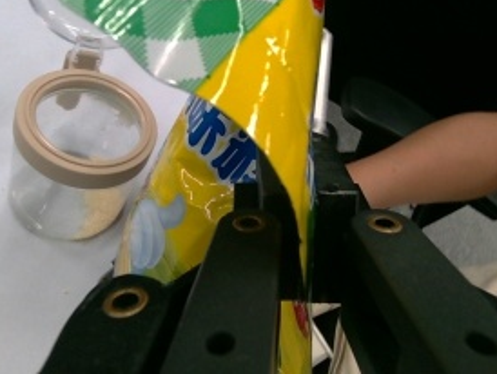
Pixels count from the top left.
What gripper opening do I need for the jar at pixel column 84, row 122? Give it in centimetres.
7
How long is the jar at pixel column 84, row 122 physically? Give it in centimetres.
12
